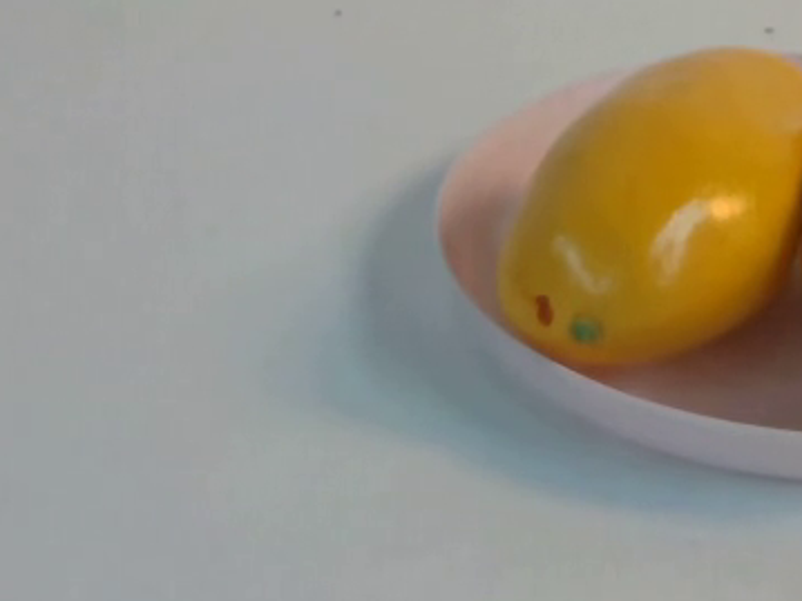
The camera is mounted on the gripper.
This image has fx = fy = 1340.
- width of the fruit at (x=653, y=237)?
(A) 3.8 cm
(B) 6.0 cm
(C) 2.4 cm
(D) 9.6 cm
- (B)
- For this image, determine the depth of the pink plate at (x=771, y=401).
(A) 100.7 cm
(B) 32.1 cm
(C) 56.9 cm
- (B)
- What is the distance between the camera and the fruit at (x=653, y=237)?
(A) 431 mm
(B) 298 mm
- (B)
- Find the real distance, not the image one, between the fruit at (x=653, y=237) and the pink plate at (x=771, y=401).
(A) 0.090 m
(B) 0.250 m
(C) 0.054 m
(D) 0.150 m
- (C)
